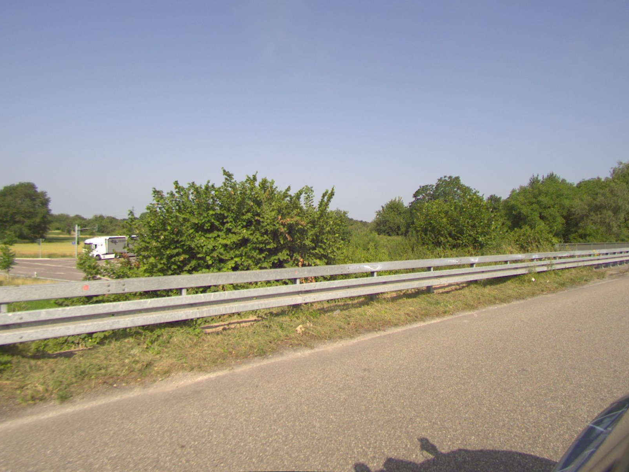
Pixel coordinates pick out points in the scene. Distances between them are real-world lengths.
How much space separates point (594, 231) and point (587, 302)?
4435cm

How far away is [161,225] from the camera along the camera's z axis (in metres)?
9.13

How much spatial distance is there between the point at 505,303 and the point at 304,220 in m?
4.75

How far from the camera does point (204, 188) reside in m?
9.27

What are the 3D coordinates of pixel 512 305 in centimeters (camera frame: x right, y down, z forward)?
(419, 143, 865)

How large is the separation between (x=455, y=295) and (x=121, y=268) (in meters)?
7.92

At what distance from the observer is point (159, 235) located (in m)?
9.06

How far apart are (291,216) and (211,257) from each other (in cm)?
213

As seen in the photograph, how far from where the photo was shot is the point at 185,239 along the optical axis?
9498 mm

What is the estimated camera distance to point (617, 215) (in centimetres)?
4593

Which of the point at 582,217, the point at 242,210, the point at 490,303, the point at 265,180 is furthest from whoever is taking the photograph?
the point at 582,217

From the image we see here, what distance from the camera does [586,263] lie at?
15340 mm

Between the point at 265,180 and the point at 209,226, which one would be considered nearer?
the point at 209,226

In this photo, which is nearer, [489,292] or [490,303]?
[490,303]

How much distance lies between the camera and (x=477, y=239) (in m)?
15.9

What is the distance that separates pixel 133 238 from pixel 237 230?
283 cm

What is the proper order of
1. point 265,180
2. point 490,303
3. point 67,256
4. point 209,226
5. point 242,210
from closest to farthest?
1. point 490,303
2. point 209,226
3. point 242,210
4. point 265,180
5. point 67,256

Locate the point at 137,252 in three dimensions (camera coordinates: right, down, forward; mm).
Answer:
(-4690, 415, 9973)

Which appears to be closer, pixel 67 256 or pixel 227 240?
pixel 227 240

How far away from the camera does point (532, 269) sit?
12.1m

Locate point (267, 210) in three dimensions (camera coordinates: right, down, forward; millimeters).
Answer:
(-1168, -610, 9556)

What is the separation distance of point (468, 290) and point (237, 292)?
222 inches

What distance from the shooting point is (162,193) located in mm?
9524
